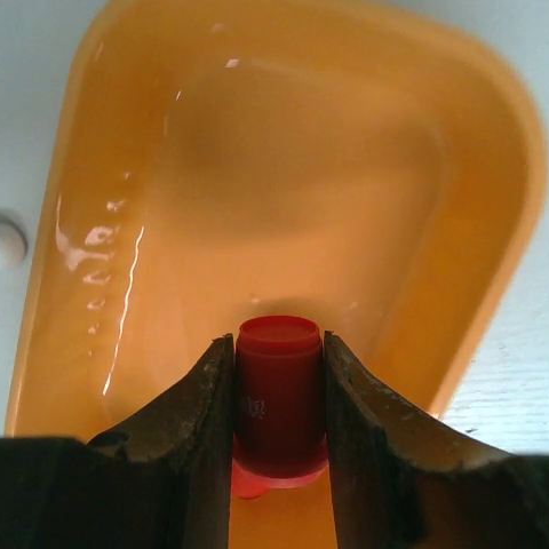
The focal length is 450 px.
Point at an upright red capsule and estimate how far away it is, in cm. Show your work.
Pixel: (278, 395)
Edges: (280, 316), (280, 487)
Span in the image = 487 - 316 = 171 px
Physical span ≈ 5.1 cm
Depth = focal length × physical span / span in the image = 450 × 5.1 / 171 = 13.4 cm
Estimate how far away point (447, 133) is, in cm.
17.8
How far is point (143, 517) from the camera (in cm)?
5.4
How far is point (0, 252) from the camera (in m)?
0.241
